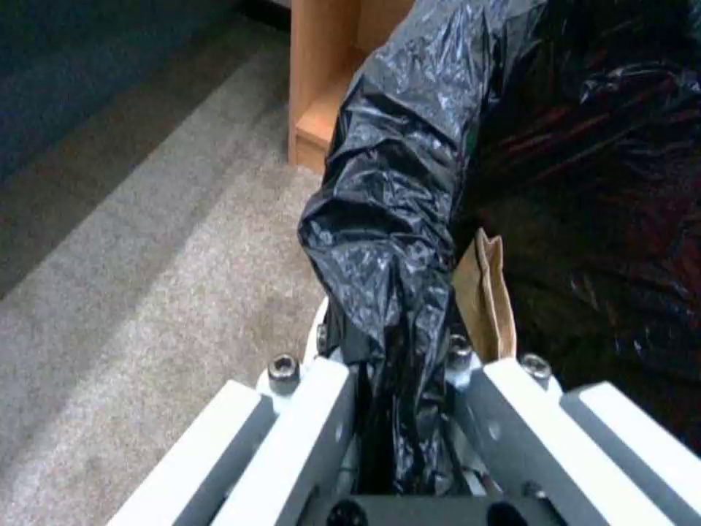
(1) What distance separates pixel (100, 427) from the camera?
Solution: 40.1 centimetres or so.
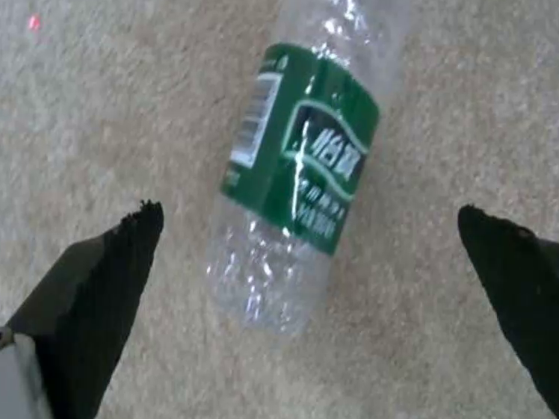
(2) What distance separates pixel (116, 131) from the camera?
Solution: 22.0 centimetres or so.
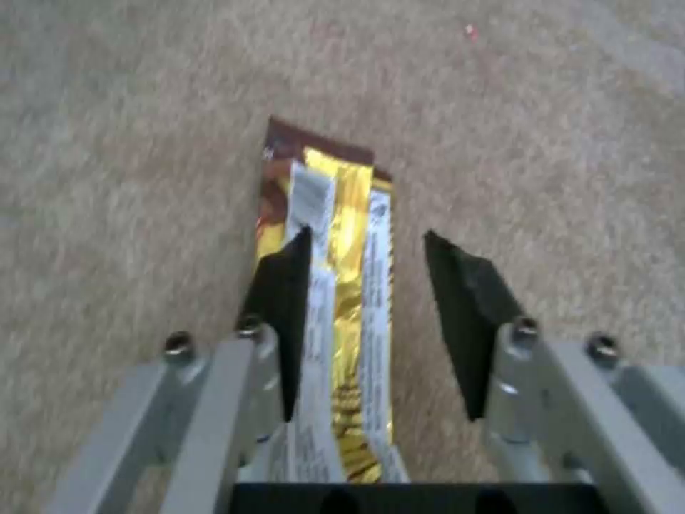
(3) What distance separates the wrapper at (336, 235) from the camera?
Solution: 16.8 centimetres or so.
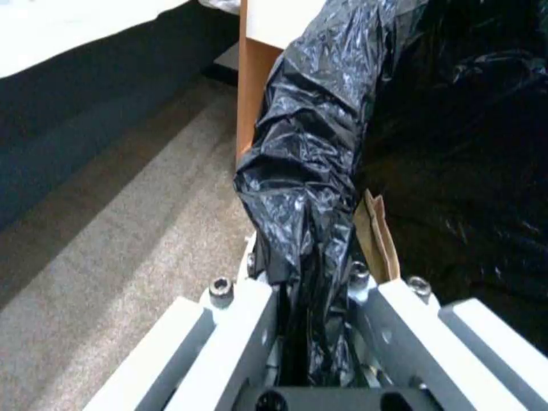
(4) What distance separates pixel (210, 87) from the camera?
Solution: 102.3 centimetres or so.
